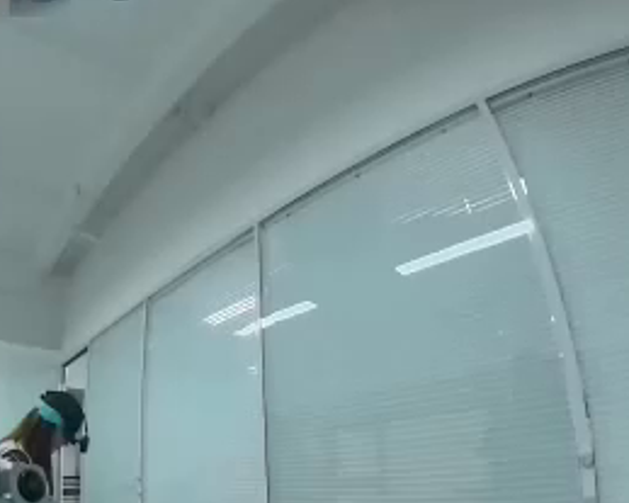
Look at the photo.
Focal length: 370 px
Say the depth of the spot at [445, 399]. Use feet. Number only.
3.2

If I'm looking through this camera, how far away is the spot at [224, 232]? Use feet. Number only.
6.6

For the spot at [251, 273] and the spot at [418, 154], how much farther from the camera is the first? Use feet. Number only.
1.0

